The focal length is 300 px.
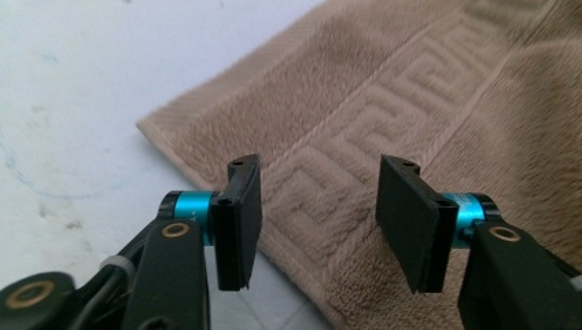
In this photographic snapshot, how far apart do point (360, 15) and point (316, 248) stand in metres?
0.13

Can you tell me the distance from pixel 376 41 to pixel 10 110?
0.601 ft

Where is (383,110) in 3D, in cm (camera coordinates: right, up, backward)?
(4.1, 2.4, -13.1)

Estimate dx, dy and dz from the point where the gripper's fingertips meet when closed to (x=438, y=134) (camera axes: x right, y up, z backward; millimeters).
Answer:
(50, 20, -8)

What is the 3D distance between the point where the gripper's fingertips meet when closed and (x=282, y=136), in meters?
0.03

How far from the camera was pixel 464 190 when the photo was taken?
10.4cm

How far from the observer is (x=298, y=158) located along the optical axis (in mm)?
112

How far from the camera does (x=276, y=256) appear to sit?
0.11 meters

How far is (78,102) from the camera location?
0.14 m

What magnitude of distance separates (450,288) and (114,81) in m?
0.17

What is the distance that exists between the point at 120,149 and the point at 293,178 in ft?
0.26

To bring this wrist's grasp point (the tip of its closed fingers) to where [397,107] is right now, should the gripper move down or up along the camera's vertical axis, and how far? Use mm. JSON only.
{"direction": "up", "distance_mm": 33}

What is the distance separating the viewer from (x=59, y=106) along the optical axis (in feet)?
0.46

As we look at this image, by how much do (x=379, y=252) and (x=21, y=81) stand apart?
0.600ft

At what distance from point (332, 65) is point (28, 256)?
15.0 cm

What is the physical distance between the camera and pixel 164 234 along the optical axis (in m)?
0.07

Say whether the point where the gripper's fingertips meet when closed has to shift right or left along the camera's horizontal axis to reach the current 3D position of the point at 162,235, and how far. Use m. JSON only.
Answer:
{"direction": "left", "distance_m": 0.038}

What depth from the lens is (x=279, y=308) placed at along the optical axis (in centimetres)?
9.9

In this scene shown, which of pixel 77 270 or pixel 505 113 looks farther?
pixel 505 113

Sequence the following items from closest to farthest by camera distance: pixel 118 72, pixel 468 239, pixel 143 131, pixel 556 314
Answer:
pixel 556 314, pixel 468 239, pixel 143 131, pixel 118 72

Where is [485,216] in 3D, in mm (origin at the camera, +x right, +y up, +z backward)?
(49, -13, -74)

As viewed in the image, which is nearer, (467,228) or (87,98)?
(467,228)

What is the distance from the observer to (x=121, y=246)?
0.352 feet

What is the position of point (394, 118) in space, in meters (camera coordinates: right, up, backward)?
(0.044, 0.020, -0.127)

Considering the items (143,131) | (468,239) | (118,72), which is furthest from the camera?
(118,72)

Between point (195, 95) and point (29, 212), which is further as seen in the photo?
point (195, 95)

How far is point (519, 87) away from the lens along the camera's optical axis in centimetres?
14.4
